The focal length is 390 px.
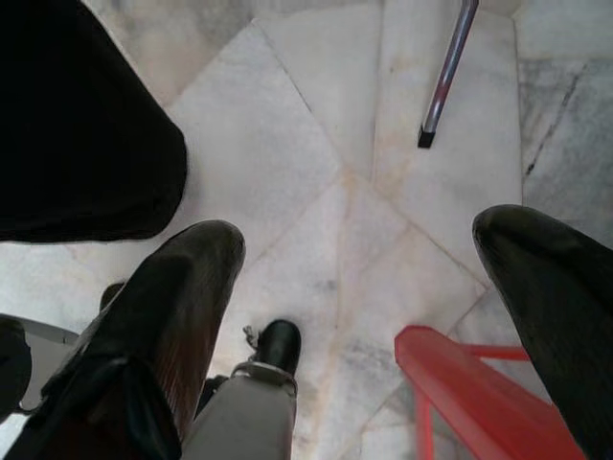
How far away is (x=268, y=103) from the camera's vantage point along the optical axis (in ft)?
2.15

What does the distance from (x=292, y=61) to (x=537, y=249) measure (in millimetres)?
648

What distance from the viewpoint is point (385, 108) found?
2.115 feet

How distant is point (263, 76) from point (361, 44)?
0.17m

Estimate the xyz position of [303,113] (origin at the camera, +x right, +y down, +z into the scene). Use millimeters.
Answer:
(-11, -188, 651)

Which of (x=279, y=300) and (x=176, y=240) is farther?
(x=279, y=300)

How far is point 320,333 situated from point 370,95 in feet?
1.33

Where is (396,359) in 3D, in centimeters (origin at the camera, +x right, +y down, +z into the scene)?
(14.0, 21.9, 62.0)

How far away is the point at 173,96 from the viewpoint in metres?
0.66

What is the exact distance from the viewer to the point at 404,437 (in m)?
0.62

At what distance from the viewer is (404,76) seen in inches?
25.40

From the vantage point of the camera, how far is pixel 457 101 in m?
0.64

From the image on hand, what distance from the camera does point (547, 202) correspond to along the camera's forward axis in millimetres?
628

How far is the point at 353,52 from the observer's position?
651mm

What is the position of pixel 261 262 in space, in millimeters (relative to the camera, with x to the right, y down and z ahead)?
(-80, 63, 647)

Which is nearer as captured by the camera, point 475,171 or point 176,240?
point 176,240

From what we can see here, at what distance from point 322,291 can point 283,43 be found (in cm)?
42.7

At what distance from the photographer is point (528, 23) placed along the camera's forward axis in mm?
642

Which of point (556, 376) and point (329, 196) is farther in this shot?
point (329, 196)

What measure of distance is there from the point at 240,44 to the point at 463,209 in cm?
47.0

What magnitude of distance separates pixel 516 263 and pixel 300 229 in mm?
564
